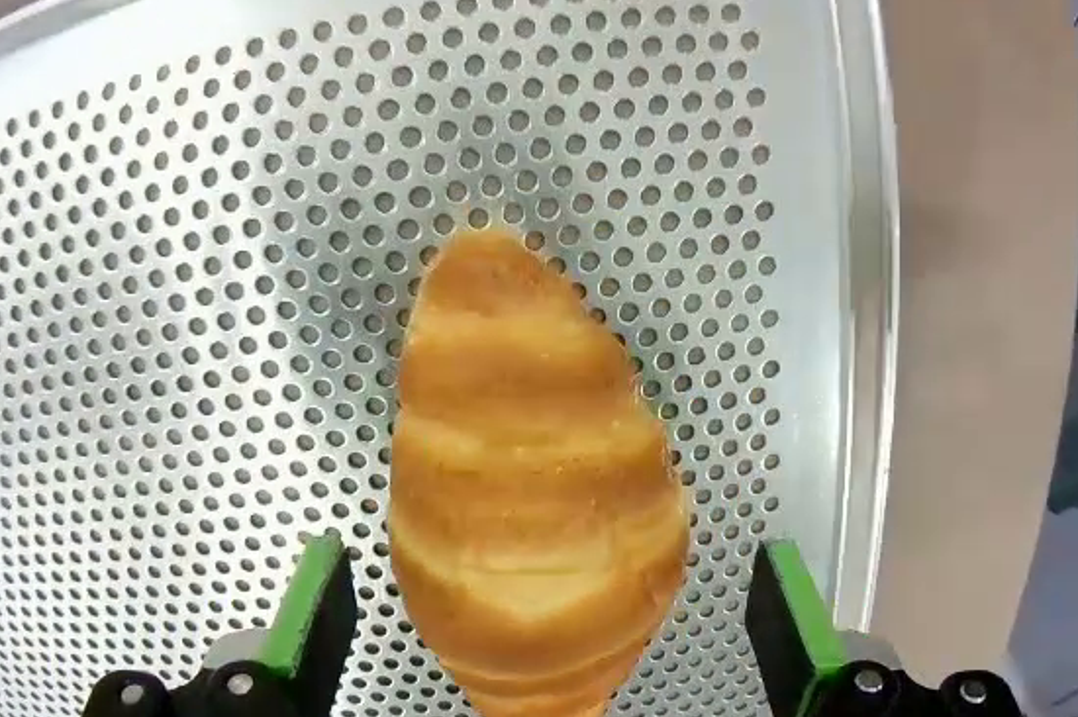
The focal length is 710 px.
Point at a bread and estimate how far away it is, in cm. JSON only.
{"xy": [538, 522], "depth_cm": 13.5}
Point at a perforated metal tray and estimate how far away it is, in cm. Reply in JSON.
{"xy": [202, 165], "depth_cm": 14.9}
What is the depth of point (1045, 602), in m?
1.404
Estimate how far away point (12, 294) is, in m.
0.152
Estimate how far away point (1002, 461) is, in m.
0.200
